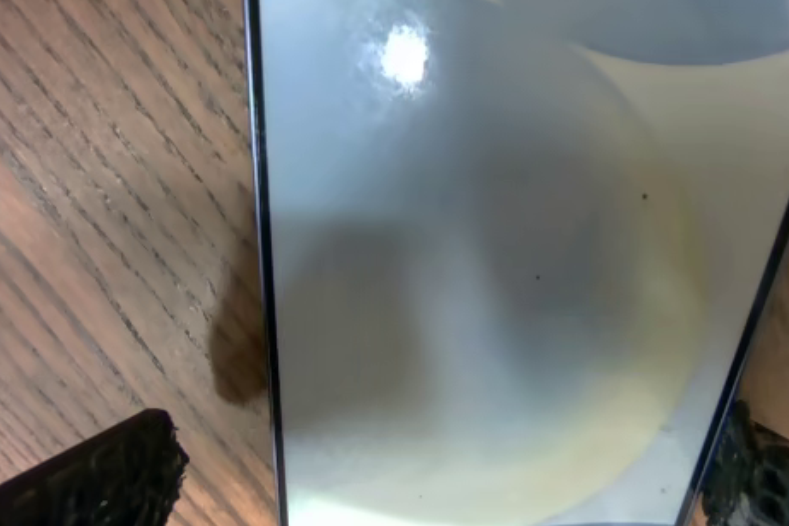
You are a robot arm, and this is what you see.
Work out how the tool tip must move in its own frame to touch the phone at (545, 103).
0.015 m right, 0.055 m up and 0.011 m forward
